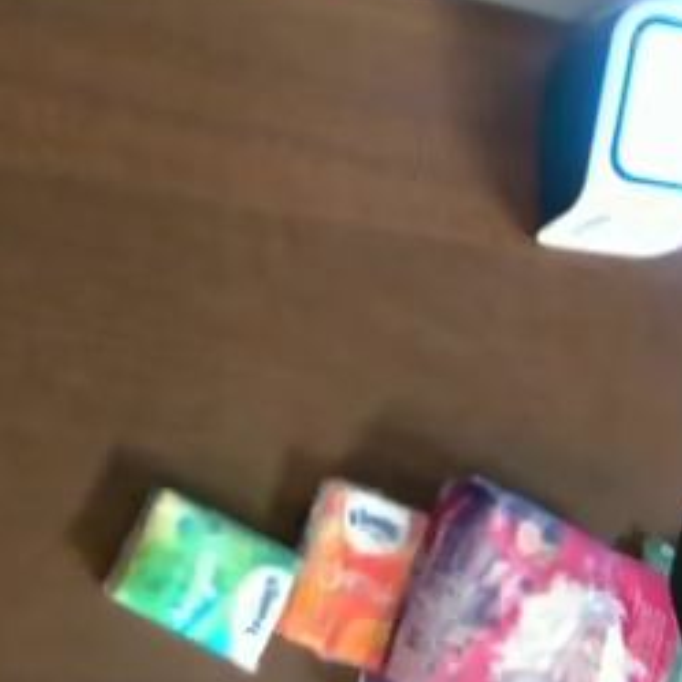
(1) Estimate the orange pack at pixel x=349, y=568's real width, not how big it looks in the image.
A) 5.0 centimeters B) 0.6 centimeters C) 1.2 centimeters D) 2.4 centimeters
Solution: A)
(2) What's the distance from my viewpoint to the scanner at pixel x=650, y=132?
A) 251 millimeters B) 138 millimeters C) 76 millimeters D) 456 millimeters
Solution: D)
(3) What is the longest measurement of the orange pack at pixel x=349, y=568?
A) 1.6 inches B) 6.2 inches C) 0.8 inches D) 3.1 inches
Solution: D)
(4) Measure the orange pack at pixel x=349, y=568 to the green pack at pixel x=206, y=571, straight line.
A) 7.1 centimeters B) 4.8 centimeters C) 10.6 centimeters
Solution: A)
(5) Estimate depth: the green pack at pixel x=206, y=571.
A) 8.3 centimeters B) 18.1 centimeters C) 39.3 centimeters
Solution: C)
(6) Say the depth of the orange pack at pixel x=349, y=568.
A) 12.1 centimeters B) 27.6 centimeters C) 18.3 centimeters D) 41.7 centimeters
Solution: D)
